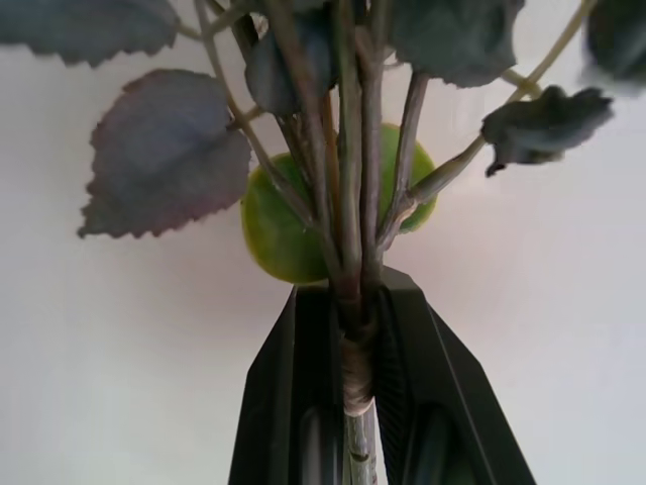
- point (287,234) camera depth: 8.8 cm
- distance camera to point (331,318): 7.0 cm
- point (388,429) observed depth: 7.2 cm
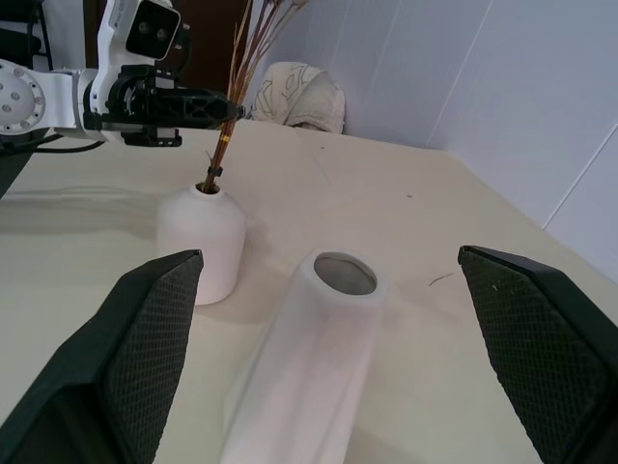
- point (225,224) camera depth: 29.9 cm
- distance camera to point (331,307): 17.3 cm
- point (386,447) observed depth: 26.2 cm
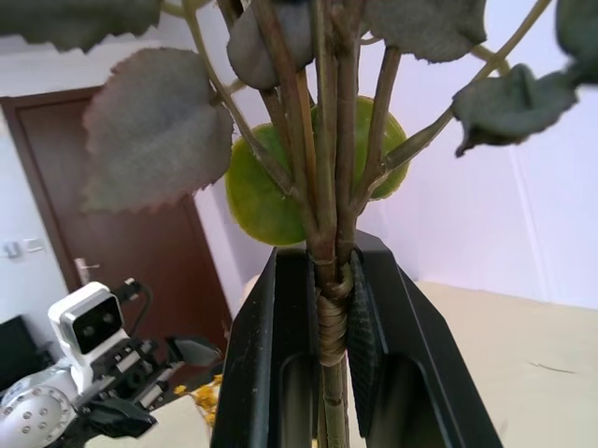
- point (112,394) camera depth: 28.8 cm
- distance camera to point (105,348): 30.3 cm
- point (96,102) observed depth: 7.1 cm
